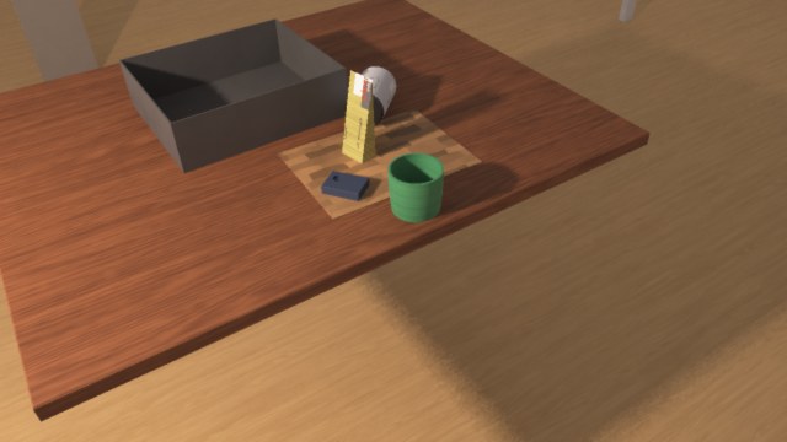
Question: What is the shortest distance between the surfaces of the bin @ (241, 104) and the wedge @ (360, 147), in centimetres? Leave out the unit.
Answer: 10.0

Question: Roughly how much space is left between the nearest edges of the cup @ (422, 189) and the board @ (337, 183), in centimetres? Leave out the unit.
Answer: 5.0

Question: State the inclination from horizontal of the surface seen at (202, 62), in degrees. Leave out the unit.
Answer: 90

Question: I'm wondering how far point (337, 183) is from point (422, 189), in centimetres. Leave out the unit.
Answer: 16.6

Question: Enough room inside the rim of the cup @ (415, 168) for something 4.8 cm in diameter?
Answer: yes

